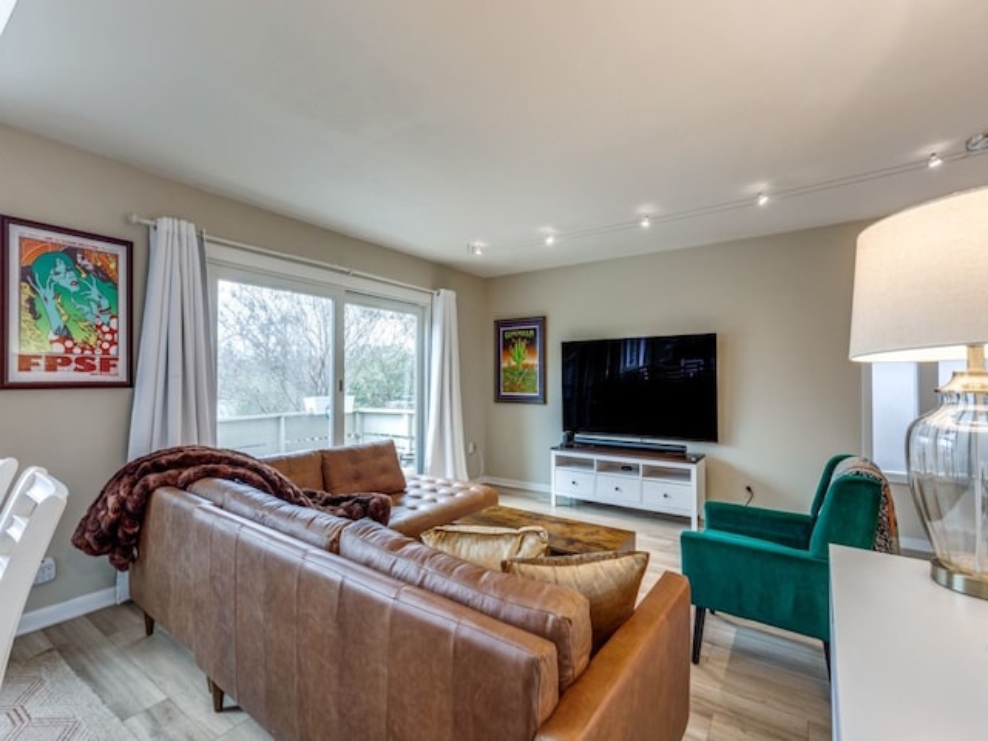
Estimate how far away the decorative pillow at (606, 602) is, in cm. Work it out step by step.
Edges: (502, 567), (648, 567)
True size: about 37.3 cm
Size in pixels = 648 - 502 = 146 px
Focal length: about 450 px
Distance from the camera = focal length * true size / size in pixels = 450 * 37.3 / 146 = 115.0 cm
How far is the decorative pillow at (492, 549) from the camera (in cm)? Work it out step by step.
Edges: (422, 542), (548, 544)
True size: about 37.7 cm
Size in pixels = sqrt((548 - 422)^2 + (544 - 542)^2) = 126 px
Distance from the camera = focal length * true size / size in pixels = 450 * 37.7 / 126 = 134.6 cm
